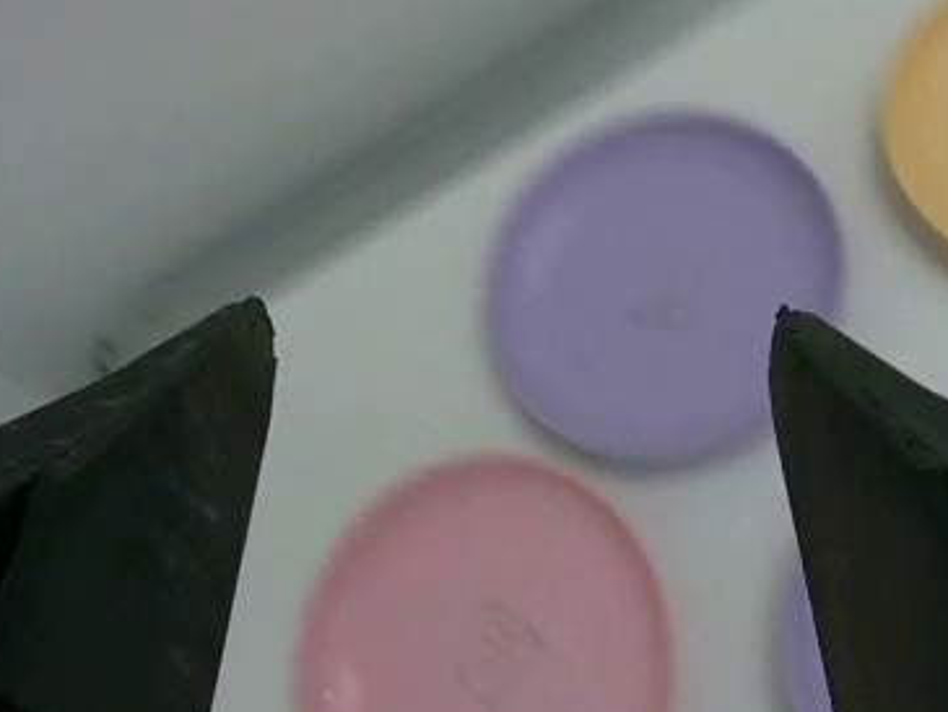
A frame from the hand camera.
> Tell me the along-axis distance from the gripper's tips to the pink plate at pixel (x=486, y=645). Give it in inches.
around 3.0 in
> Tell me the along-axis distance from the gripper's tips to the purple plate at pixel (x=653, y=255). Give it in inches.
around 10.5 in
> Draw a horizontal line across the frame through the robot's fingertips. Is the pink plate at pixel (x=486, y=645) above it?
no
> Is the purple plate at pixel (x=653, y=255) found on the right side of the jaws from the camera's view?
yes
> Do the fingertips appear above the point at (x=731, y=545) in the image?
yes
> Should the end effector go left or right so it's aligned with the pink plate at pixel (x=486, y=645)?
left
